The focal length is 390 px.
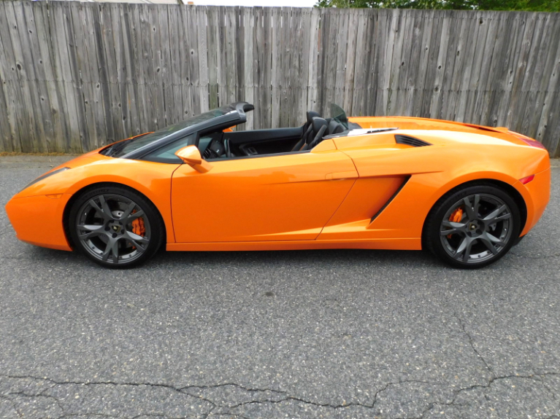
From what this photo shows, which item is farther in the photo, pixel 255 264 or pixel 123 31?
pixel 123 31

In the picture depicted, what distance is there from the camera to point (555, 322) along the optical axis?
2.31 metres

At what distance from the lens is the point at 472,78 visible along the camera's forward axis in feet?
20.4

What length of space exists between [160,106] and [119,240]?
3.87 metres

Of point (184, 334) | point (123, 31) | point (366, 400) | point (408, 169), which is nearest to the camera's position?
point (366, 400)

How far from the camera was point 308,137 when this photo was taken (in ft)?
11.0

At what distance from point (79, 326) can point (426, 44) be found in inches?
238

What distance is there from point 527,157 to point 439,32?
396 centimetres

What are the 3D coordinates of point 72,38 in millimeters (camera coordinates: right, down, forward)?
(-3136, -2595, 5879)

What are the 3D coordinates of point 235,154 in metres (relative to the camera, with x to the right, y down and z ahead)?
(-0.44, -0.54, 3.83)

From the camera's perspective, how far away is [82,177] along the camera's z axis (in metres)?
2.76

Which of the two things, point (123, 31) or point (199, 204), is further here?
point (123, 31)

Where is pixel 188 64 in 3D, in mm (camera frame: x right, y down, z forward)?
(-1416, -2254, 6031)

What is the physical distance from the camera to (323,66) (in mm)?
6102

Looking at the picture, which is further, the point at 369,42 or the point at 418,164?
the point at 369,42

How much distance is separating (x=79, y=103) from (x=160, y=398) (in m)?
5.71

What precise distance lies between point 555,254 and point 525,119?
13.8 feet

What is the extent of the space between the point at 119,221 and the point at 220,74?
12.9 ft

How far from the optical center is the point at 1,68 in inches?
235

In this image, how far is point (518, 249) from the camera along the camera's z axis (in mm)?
3285

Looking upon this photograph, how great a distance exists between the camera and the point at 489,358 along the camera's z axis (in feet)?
6.64

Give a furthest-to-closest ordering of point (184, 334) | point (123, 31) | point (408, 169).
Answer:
point (123, 31), point (408, 169), point (184, 334)

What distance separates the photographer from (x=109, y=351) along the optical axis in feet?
6.79
